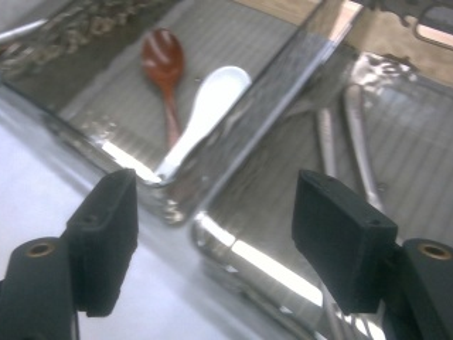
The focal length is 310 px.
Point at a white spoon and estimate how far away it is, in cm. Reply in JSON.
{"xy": [227, 82], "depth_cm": 26.2}
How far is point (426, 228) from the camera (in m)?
0.213
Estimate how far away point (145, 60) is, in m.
0.287
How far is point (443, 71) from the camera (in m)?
0.263
